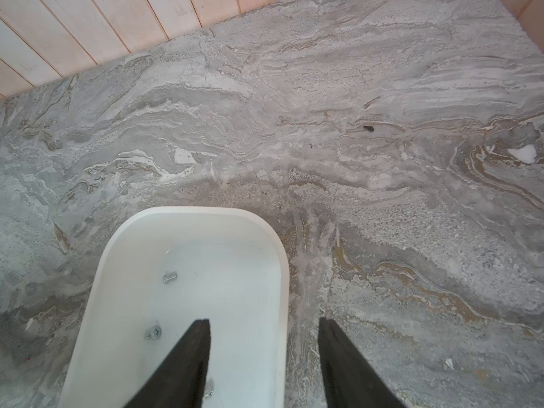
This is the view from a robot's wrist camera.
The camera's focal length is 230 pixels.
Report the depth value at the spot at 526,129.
0.237 m
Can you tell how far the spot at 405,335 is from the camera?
0.203 m
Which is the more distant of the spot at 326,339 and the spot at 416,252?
the spot at 416,252
